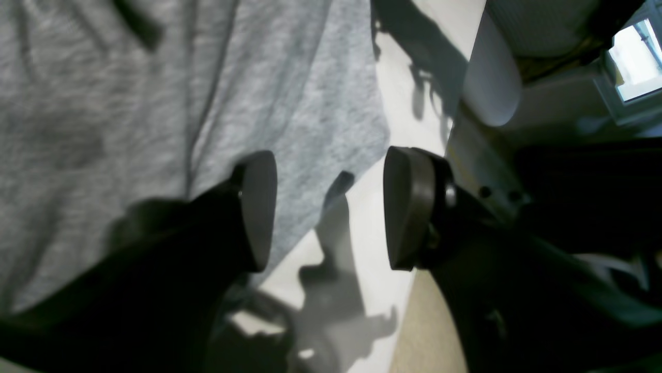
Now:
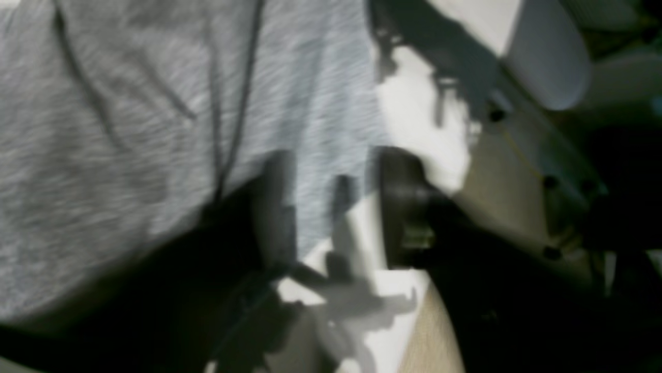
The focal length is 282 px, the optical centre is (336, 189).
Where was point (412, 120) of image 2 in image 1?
[393, 109]
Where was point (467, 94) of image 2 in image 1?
[440, 90]
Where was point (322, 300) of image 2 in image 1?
[304, 305]
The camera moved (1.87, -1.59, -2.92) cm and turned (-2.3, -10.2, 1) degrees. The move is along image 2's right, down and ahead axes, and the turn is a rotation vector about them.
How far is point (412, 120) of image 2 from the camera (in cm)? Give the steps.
Same point in image 1: (393, 109)
Lens distortion: small
Corrected for the turn = (393, 109) rotated by (2.3, 10.2, -1) degrees = (447, 90)
Shift in x = 447 - 412 = 35 px
Pixels from centre = 447 - 336 = 111 px
Depth = (focal length · move right - pixels from centre · move ahead) / shift = (282 · 1.87 - 111 · (-2.92)) / 35 = (527.34 - (-324.12)) / 35 = 851.46 / 35 = 24.3 cm
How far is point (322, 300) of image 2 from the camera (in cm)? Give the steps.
Same point in image 1: (304, 305)
Lens distortion: small
Corrected for the turn = (304, 305) rotated by (2.3, 10.2, -1) degrees = (356, 292)
Shift in x = 356 - 322 = 34 px
Pixels from centre = 356 - 336 = 20 px
Depth = (focal length · move right - pixels from centre · move ahead) / shift = (282 · 1.87 - 20 · (-2.92)) / 34 = (527.34 - (-58.4)) / 34 = 585.74 / 34 = 17.2 cm
